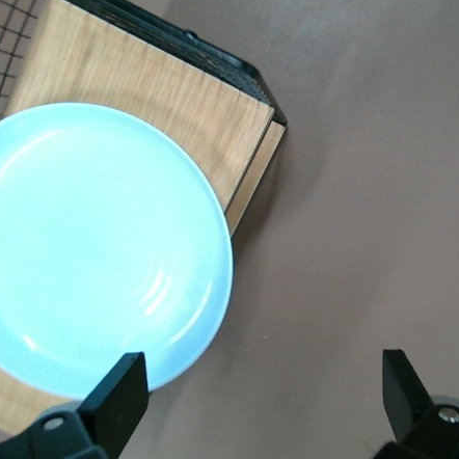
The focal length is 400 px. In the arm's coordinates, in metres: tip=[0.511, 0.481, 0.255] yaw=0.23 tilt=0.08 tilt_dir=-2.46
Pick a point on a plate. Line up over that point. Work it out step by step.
Plate: at (81, 251)
Spot straight below the gripper: (295, 232)
Error right in the picture: about -0.125 m
Error up in the picture: about 0.024 m (measured in the arm's xy plane; from this camera angle, the point appears below the landing spot)
Picture right, in the arm's axes = (cos(yaw), sin(yaw)) = (cos(0.23), sin(0.23)) = (0.974, 0.228)
Picture up, in the arm's axes = (-sin(yaw), cos(yaw)) = (-0.228, 0.974)
Move = error right * picture right + error up * picture up = -0.125 * (0.974, 0.228) + 0.024 * (-0.228, 0.974) = (-0.127, -0.005) m
New position = tip + move = (0.511, 0.481) + (-0.127, -0.005) = (0.384, 0.476) m
Distance to move = sqrt((-0.127)^2 + (-0.005)^2) = 0.127 m
Lined up before moving (within 0.02 m)? 0.127 >= 0.02, so no
